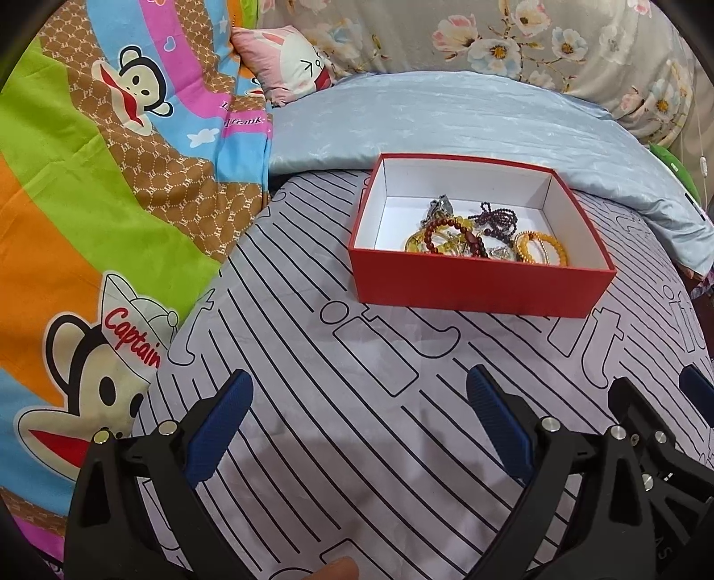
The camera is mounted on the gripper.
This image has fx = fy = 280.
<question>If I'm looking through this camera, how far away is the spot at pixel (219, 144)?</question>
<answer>40.0cm.</answer>
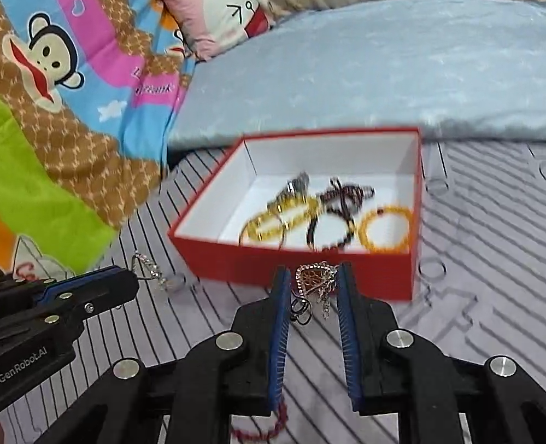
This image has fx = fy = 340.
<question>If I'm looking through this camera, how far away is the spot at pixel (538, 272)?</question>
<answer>23.0cm.</answer>
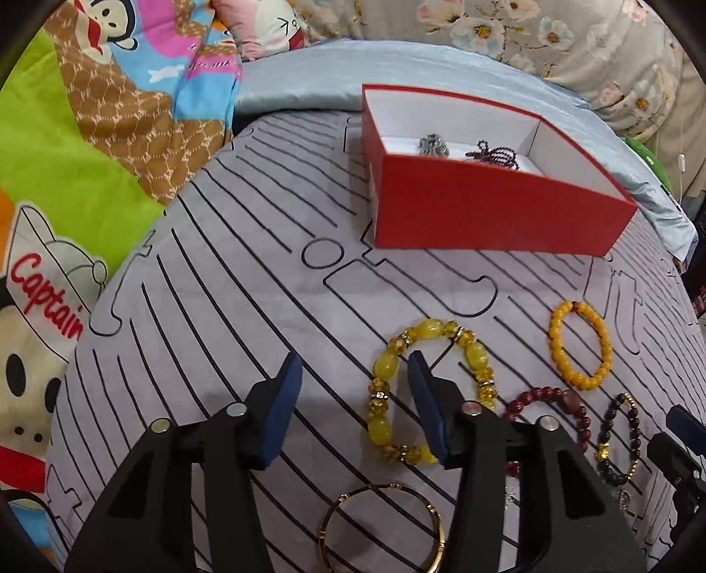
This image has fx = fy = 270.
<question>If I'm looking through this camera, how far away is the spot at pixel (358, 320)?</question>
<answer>13.9cm.</answer>
